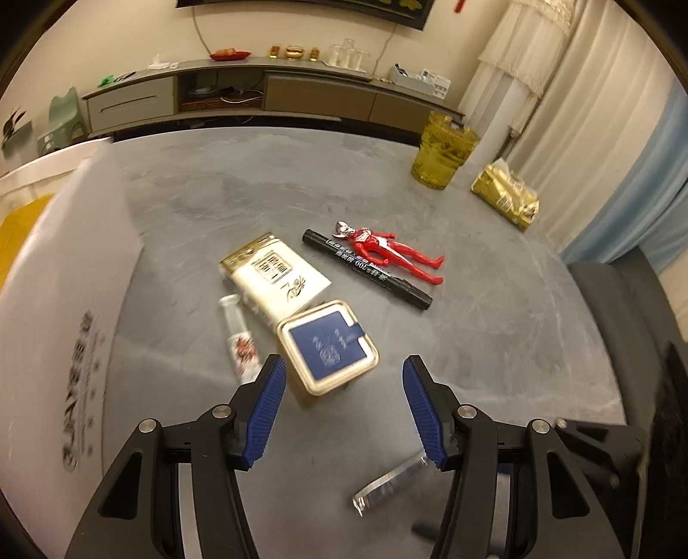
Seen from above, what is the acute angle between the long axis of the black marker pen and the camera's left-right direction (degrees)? 28°
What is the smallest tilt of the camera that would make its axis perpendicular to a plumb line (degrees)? 51°
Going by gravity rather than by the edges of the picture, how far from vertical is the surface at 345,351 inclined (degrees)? 88°
